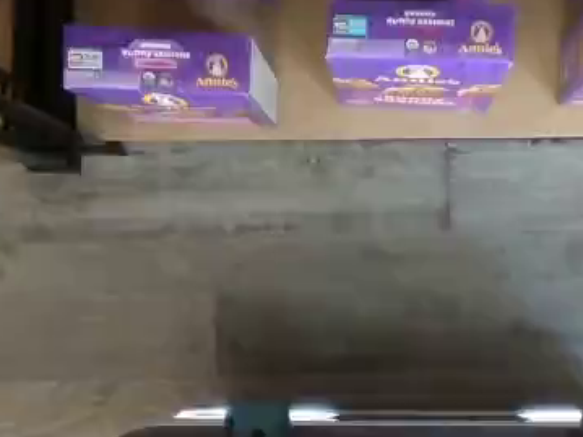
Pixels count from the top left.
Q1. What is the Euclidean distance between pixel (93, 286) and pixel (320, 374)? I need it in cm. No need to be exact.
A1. 25 centimeters

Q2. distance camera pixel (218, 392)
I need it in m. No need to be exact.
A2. 1.02 meters

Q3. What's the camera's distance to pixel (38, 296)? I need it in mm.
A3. 1042 millimeters

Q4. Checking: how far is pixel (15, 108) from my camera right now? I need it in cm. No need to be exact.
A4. 84 centimeters

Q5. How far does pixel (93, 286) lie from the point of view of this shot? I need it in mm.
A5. 1036 millimeters

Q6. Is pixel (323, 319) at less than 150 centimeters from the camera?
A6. Yes

